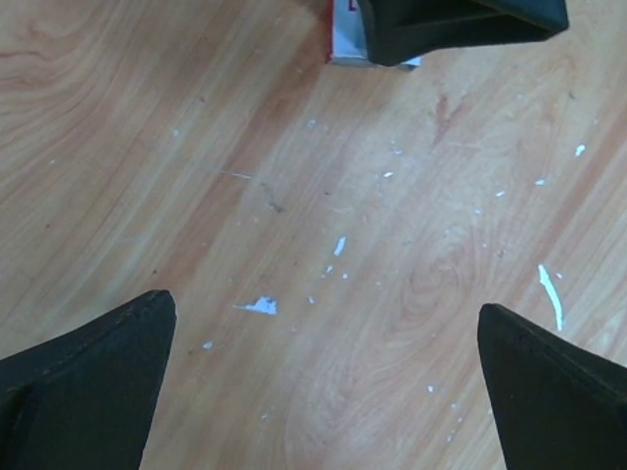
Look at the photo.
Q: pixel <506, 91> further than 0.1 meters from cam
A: yes
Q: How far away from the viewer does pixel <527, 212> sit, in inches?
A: Around 9.7 inches.
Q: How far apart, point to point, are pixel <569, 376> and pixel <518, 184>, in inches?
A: About 6.7 inches, straight-line.
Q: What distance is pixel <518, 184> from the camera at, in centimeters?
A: Roughly 24.6 centimeters.
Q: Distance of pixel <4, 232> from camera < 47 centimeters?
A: yes
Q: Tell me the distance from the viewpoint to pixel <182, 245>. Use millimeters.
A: About 222 millimeters.
